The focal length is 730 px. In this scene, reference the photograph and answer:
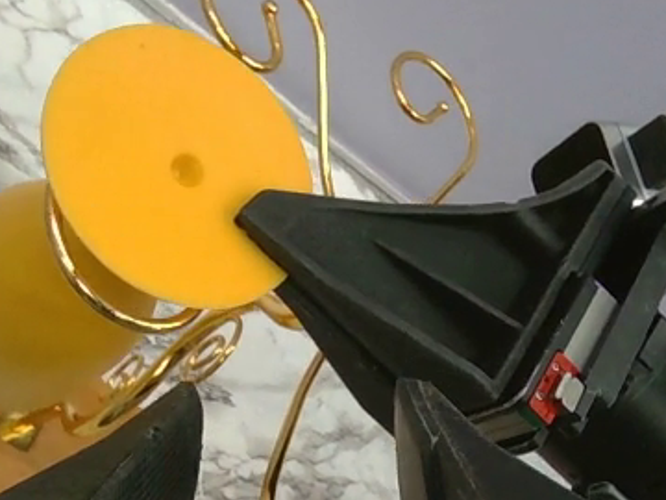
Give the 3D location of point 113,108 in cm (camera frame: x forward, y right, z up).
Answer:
(17.2, -5.1, 3.3)

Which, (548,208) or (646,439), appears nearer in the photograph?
(646,439)

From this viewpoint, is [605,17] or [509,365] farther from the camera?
[605,17]

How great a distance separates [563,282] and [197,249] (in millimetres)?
103

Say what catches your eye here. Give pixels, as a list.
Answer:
- gold spiral (271, 491)

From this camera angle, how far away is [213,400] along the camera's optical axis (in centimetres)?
59.3

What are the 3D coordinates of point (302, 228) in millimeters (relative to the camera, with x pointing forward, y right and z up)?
(192, -8, 5)

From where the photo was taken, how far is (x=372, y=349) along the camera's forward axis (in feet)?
0.63

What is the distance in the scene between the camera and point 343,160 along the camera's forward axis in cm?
85.2

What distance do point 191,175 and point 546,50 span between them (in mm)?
622

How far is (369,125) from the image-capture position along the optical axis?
840 mm

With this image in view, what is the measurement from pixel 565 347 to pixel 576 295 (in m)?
0.02

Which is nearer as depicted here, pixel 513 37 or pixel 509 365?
pixel 509 365

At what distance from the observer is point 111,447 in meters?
0.10

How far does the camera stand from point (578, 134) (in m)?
0.28

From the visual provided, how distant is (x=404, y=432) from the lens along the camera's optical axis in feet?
0.44

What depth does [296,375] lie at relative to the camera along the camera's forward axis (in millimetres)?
670

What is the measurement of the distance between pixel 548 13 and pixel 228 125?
584 millimetres
